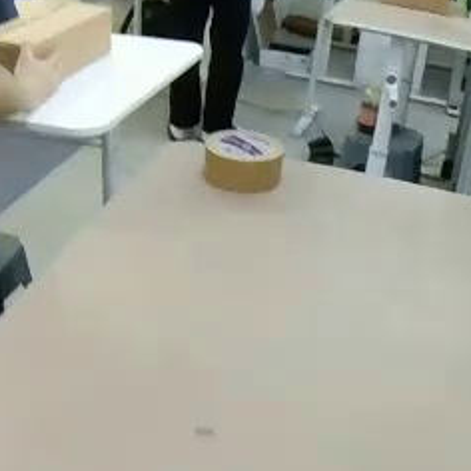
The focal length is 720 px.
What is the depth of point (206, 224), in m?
0.96
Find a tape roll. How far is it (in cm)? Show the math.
Pixel: (242, 160)
Endpoints: (206, 161), (282, 161)
Apparent size = 282 − 206 = 76 px
True size ≈ 10.8 cm
Depth = focal length × true size ÷ apparent size = 720 × 10.8 ÷ 76 = 102.3 cm
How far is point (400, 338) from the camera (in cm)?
80.4
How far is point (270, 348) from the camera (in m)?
0.76
